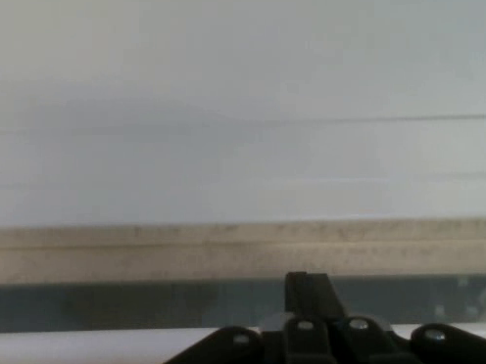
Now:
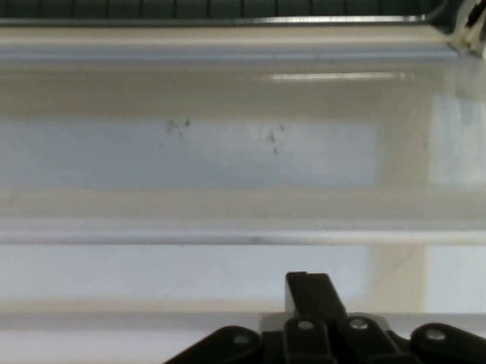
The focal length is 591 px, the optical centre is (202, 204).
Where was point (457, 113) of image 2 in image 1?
out of view
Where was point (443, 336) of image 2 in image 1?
on the gripper
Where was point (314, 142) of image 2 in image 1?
out of view
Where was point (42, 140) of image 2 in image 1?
out of view
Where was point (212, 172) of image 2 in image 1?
out of view
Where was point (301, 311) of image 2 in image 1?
on the gripper
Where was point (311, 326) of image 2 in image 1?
on the gripper
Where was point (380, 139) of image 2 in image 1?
out of view
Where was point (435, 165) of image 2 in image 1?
out of view
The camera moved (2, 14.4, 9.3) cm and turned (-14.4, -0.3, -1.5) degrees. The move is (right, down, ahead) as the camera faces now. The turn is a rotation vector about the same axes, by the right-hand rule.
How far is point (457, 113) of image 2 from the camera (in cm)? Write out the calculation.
Match in image 1: out of view, so can't triangulate
Depth: about 43.4 cm
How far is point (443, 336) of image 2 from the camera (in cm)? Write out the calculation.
Match in image 1: it moves with the camera, so can't triangulate
Depth: about 13.4 cm
